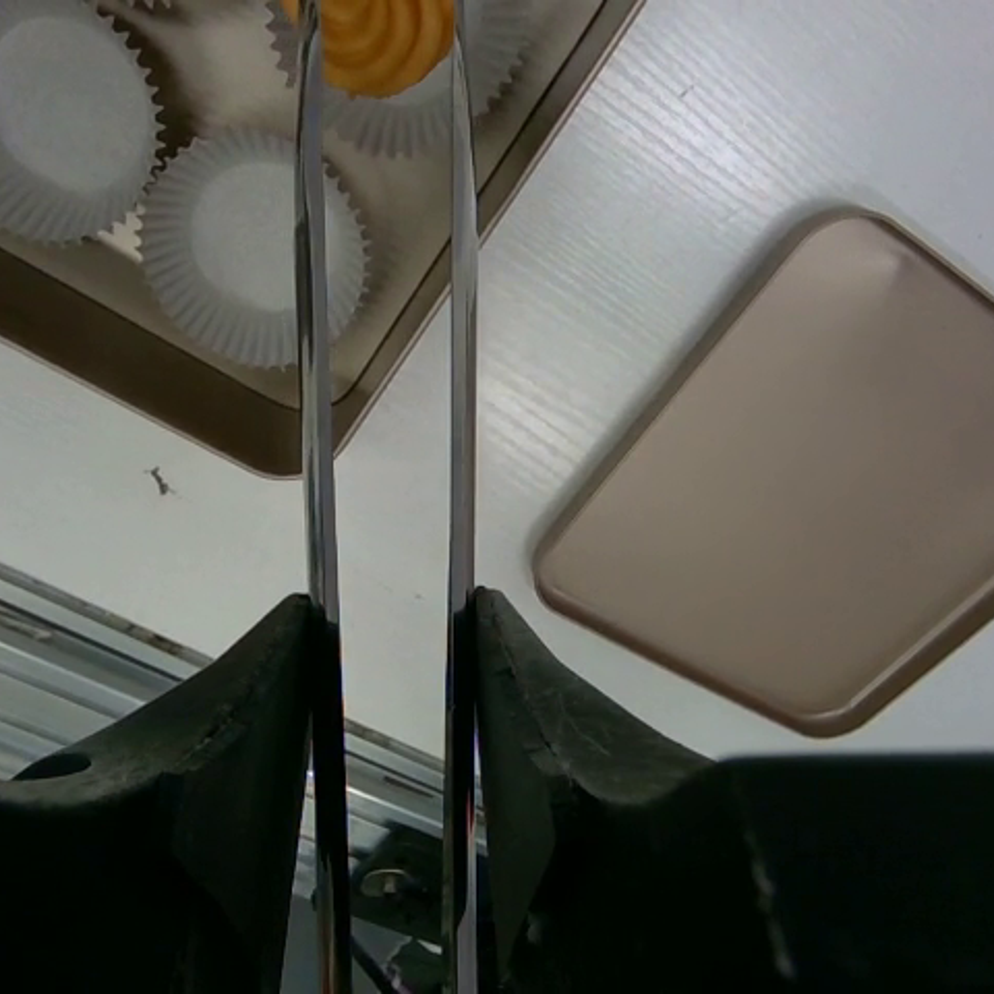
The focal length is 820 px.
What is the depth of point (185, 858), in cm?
6.2
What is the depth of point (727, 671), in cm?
37.2
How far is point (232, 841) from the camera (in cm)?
7.7
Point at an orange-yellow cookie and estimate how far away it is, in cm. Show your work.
Pixel: (382, 42)
Edge pixels: (326, 48), (448, 48)
Size in the image = 448 - 326 = 122 px
Physical size ≈ 3.1 cm
Distance = focal length · physical size / size in the image = 820 · 3.1 / 122 = 20.8 cm
